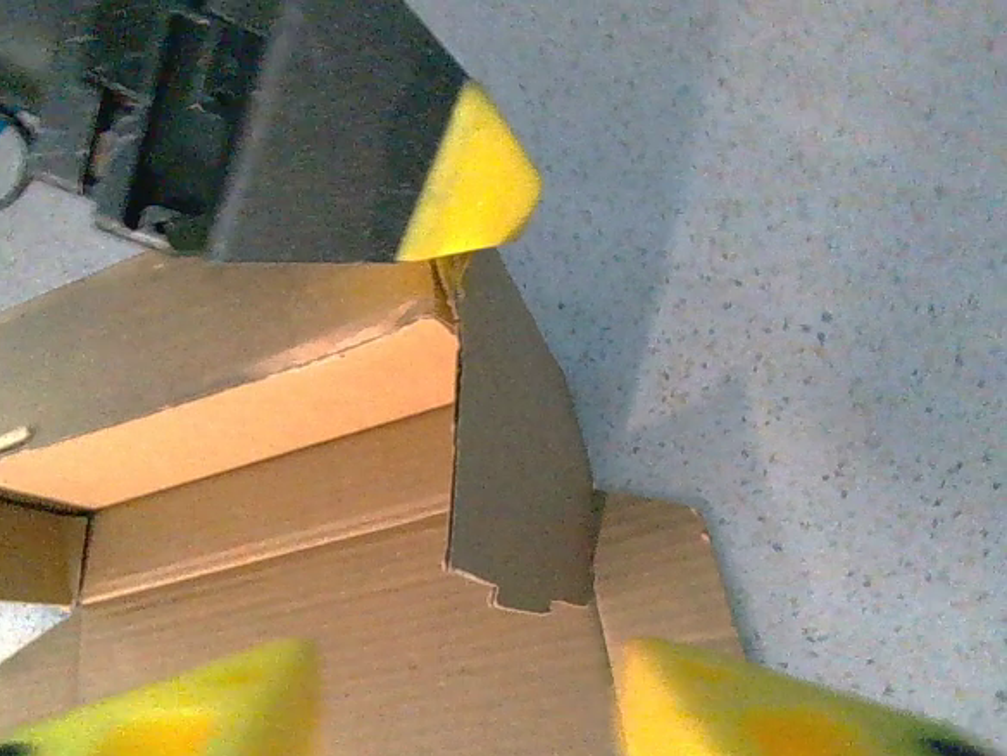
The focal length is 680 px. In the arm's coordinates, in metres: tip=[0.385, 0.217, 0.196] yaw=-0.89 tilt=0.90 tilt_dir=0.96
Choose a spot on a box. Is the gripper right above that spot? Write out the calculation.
Box: at (211, 458)
Spot straight below the gripper: (625, 688)
Error right in the picture ≈ -0.185 m
Error up in the picture ≈ 0.106 m
Picture right, in the arm's axes = (cos(yaw), sin(yaw)) = (cos(-0.89), sin(-0.89)) = (0.629, -0.777)
Picture up, in the arm's axes = (-sin(yaw), cos(yaw)) = (0.777, 0.629)
Move = error right * picture right + error up * picture up = -0.185 * (0.629, -0.777) + 0.106 * (0.777, 0.629) = (-0.034, 0.210) m
Goal = tip + move = (0.385, 0.217) + (-0.034, 0.210) = (0.351, 0.427) m
Distance to move = sqrt((-0.034)^2 + 0.210^2) = 0.213 m
Lined up (within 0.02 m)? 0.213 >= 0.02, so no
